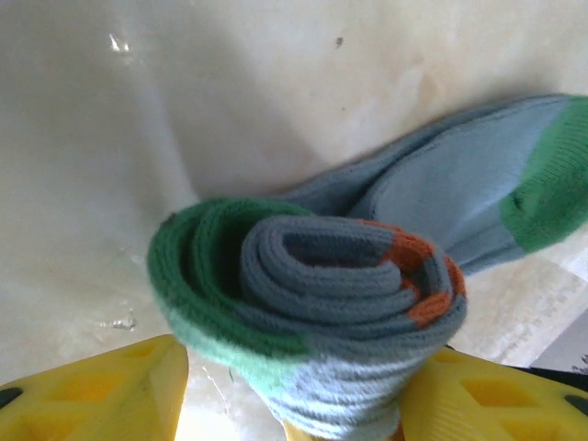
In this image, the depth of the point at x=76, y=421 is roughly 57 mm.
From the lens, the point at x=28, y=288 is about 72 mm away.
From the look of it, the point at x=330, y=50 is 79 mm from the camera.
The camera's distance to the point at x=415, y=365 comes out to 67 mm.
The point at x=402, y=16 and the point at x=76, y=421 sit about 104 mm from each other.
